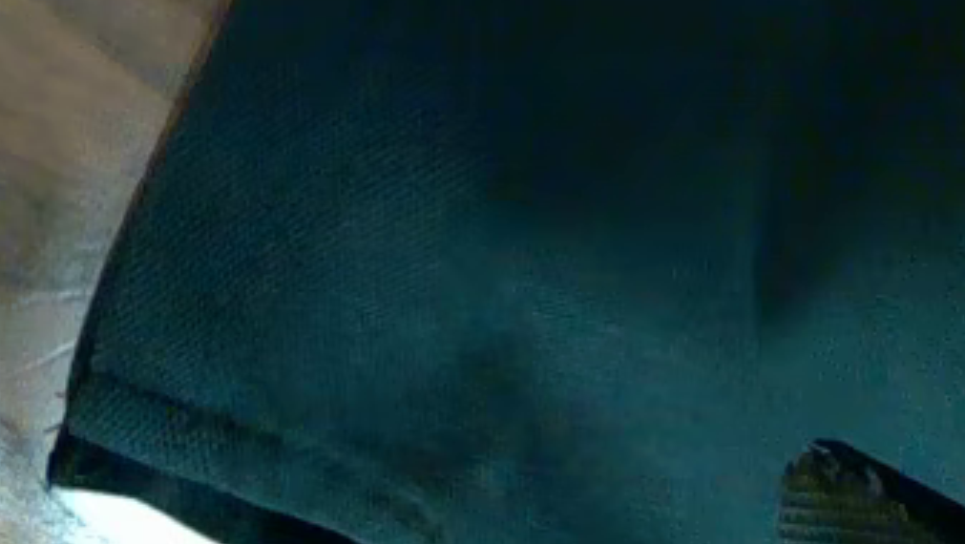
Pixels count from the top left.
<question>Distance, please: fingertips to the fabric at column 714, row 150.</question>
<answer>About 2.3in.</answer>
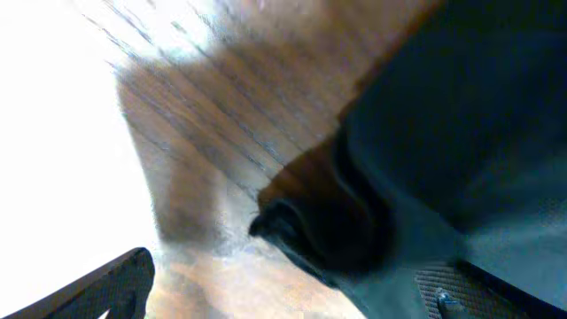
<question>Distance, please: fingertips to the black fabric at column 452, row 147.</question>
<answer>About 2.6in.</answer>
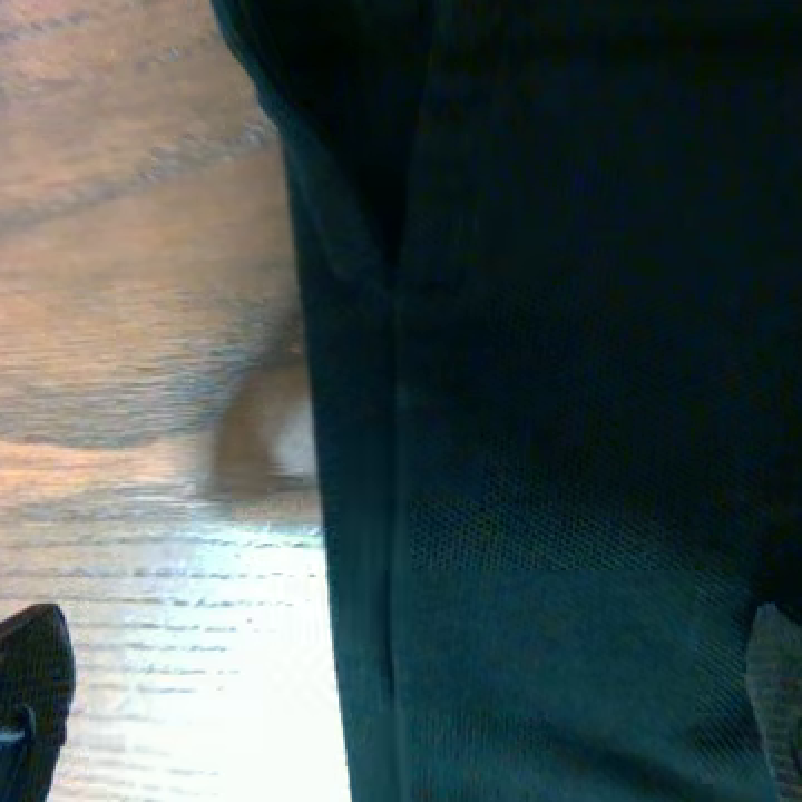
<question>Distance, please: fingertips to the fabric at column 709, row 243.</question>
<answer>About 2.6in.</answer>
